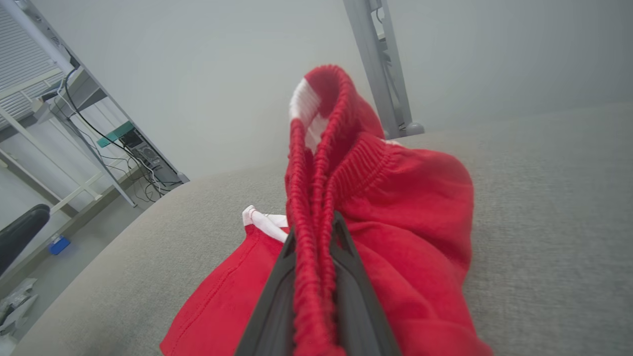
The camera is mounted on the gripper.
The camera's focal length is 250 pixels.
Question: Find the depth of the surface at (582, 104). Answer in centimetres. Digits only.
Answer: 44

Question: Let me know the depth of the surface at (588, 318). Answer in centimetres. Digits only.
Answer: 11

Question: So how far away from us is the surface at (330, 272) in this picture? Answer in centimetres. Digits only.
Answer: 7

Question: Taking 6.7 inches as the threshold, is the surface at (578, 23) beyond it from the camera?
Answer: yep

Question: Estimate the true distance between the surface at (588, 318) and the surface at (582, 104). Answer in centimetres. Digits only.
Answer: 53

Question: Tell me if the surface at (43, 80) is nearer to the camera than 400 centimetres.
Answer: yep

